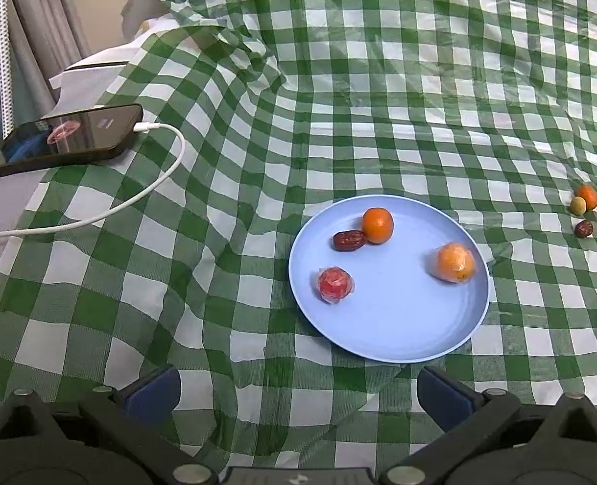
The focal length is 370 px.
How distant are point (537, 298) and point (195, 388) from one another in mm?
344

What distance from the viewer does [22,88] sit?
554 mm

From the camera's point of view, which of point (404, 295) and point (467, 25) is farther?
point (467, 25)

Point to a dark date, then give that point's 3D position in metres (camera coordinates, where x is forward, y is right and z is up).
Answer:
(349, 240), at (0.368, 0.051, 0.002)

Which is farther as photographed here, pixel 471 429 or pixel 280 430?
pixel 280 430

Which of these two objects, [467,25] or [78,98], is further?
[467,25]

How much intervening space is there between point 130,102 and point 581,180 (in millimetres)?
613

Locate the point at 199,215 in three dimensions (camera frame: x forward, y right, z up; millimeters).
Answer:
(323, -90, 26)

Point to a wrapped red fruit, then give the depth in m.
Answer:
(335, 284), 0.321 m

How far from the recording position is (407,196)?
1.420ft

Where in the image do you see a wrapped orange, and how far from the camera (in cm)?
(455,261), 32.7 cm

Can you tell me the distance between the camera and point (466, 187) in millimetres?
437

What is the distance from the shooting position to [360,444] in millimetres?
254

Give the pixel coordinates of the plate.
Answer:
(391, 315)

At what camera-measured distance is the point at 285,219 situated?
399 millimetres

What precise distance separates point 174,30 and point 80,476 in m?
0.484

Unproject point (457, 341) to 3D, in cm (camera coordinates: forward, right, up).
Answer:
(28.4, 13.7, -8.3)

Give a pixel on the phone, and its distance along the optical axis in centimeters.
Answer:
(67, 141), 26.2 centimeters

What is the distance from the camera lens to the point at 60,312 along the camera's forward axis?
18.5 centimetres

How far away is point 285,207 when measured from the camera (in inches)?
16.54

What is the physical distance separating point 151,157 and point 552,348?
0.426 m

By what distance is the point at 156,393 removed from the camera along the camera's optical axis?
109 mm
